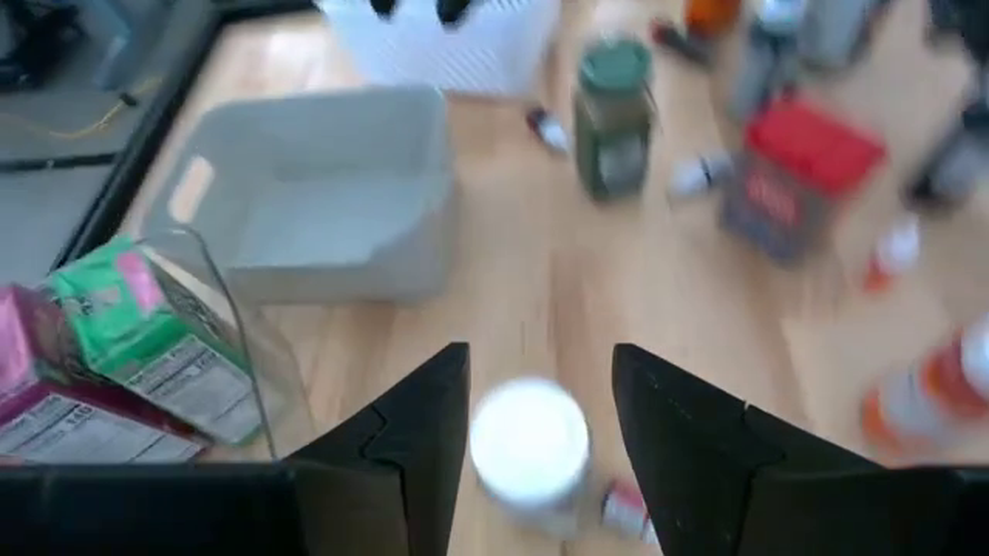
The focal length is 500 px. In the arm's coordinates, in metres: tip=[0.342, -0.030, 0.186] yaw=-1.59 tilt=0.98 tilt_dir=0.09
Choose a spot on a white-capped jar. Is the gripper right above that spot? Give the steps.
White-capped jar: at (529, 442)
Going straight down, the gripper lands at: (567, 473)
Offset right in the image ≈ -0.013 m
Offset up in the image ≈ 0.012 m
Image right, in the arm's axes = (cos(yaw), sin(yaw)) = (cos(-1.59), sin(-1.59)) = (-0.019, -1.000)
Image up, in the arm's axes = (-sin(yaw), cos(yaw)) = (1.000, -0.019)
Move = offset right * image right + offset up * image up = -0.013 * (-0.019, -1.000) + 0.012 * (1.000, -0.019) = (0.012, 0.013) m
New position = tip + move = (0.342, -0.030) + (0.012, 0.013) = (0.354, -0.017) m
Distance to move = sqrt(0.012^2 + 0.013^2) = 0.018 m
Lined up (within 0.02 m)? 0.018 < 0.02, so yes
